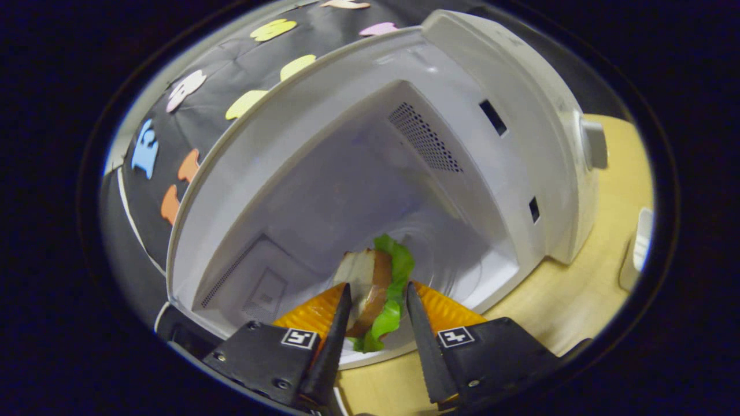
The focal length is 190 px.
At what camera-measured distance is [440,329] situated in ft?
0.22

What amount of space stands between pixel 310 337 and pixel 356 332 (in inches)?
2.09

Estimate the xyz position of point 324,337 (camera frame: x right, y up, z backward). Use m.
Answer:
(-0.022, -0.064, -0.063)

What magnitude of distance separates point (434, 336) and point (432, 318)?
0.02m

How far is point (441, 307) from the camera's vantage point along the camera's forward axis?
0.285 ft

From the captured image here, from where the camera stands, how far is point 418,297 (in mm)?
102

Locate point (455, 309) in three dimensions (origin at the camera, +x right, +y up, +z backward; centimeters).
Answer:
(4.7, -6.2, -8.3)

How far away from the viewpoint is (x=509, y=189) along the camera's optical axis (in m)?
0.09

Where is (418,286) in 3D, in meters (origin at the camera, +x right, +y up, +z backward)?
(0.033, -0.060, -0.119)

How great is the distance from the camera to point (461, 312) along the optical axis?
0.08 m

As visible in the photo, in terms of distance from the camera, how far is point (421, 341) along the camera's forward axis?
0.07 metres

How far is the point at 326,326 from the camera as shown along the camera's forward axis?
7.3 cm

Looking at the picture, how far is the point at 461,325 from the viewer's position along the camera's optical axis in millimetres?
67

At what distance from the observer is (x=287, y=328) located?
60 mm
